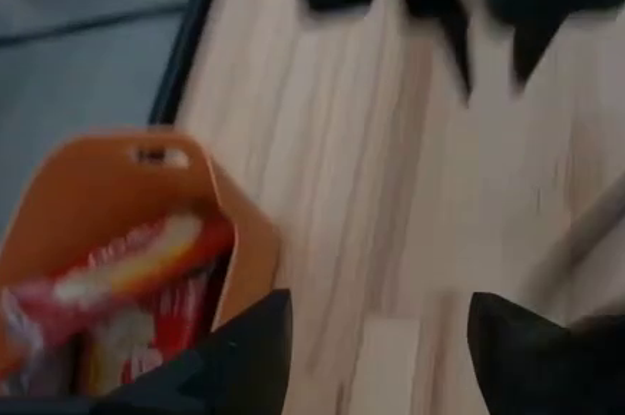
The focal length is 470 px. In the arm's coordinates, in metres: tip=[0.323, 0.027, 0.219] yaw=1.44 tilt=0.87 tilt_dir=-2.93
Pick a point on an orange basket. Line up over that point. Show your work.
Orange basket: at (101, 191)
Where the gripper would land: (491, 405)
Offset right in the image ~ -0.287 m
Offset up in the image ~ 0.174 m
Image right, in the arm's axes = (cos(yaw), sin(yaw)) = (cos(1.44), sin(1.44)) = (0.130, 0.991)
Image up, in the arm's axes = (-sin(yaw), cos(yaw)) = (-0.991, 0.130)
Move = offset right * image right + offset up * image up = -0.287 * (0.130, 0.991) + 0.174 * (-0.991, 0.130) = (-0.210, -0.262) m
Target = tip + move = (0.323, 0.027) + (-0.210, -0.262) = (0.113, -0.235) m
Length of the move = sqrt((-0.210)**2 + (-0.262)**2) = 0.336 m
Already lined up (within 0.02 m)? 0.336 >= 0.02, so no
